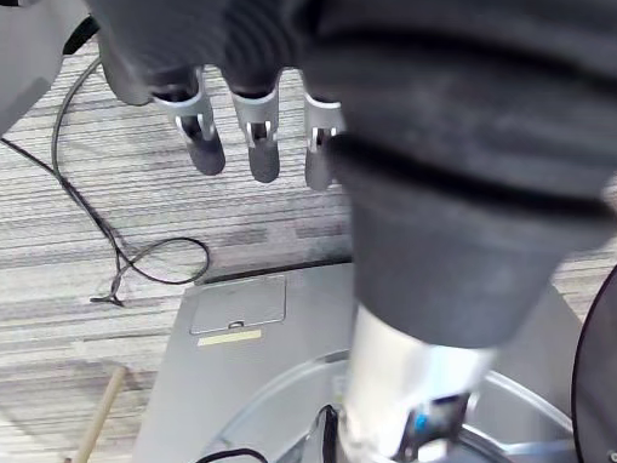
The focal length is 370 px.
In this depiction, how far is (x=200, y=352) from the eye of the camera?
18.81 inches

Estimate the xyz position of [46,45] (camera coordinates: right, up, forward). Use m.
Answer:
(-0.177, 0.126, 0.250)

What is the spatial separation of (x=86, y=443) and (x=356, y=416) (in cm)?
81.1

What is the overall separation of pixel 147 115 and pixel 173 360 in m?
0.322

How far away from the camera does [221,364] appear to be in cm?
45.4

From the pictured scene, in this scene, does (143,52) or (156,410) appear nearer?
(143,52)

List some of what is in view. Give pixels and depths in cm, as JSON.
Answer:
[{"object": "washing machine", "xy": [278, 349], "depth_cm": 45.4}]

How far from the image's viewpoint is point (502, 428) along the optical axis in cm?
35.4

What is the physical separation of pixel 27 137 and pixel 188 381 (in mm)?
393

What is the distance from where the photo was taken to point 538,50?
0.036 meters

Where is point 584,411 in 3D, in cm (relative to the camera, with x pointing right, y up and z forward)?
(23.4, -15.2, 30.2)

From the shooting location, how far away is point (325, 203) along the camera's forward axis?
54.6 cm

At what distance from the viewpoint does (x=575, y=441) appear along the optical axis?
302 millimetres

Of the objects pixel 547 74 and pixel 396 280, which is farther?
pixel 396 280

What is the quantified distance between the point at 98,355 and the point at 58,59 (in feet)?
2.258

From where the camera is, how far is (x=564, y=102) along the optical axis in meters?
0.039

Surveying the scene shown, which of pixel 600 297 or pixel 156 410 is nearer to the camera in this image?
pixel 600 297

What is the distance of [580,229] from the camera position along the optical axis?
0.054 meters
